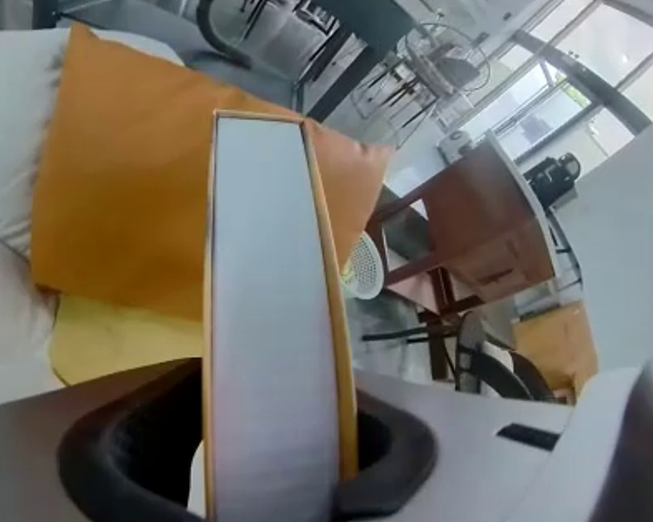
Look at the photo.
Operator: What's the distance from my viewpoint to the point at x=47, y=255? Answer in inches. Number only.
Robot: 8.0
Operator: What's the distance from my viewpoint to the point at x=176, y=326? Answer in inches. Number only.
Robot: 14.1
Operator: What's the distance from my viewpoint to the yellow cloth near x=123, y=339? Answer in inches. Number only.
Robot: 11.8
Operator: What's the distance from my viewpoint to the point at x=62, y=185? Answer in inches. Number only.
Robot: 7.0
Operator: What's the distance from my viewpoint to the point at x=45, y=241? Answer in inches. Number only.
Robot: 7.7
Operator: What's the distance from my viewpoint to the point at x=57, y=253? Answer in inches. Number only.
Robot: 8.2
